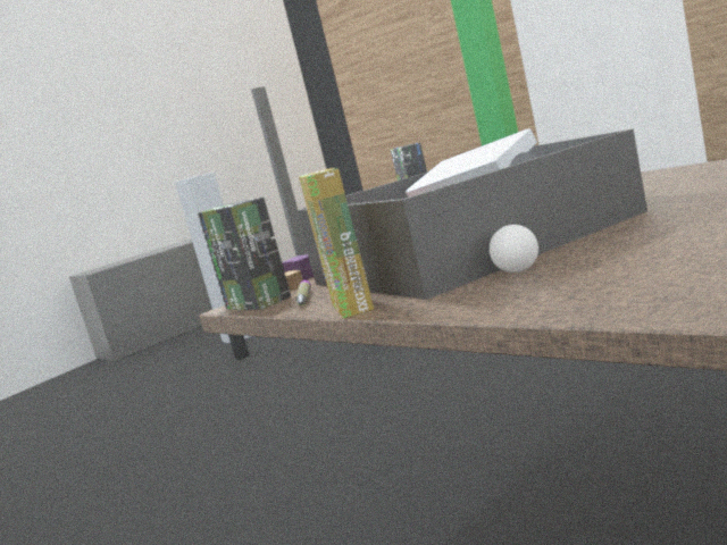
### Please identify which of the surface at <590, 173> and the ball at <514, 249> is nearest the camera. Answer in a sentence.
The nearer one is the ball at <514, 249>.

### Please report the distance between the lens and the box at <336, 242>. Use inches. A rough figure will do. Answer in a sentence.
The box at <336, 242> sits about 31 inches away.

### Estimate depth: the surface at <247, 226>. Use inches. A rough figure will do. Tell me briefly.
38 inches or so.

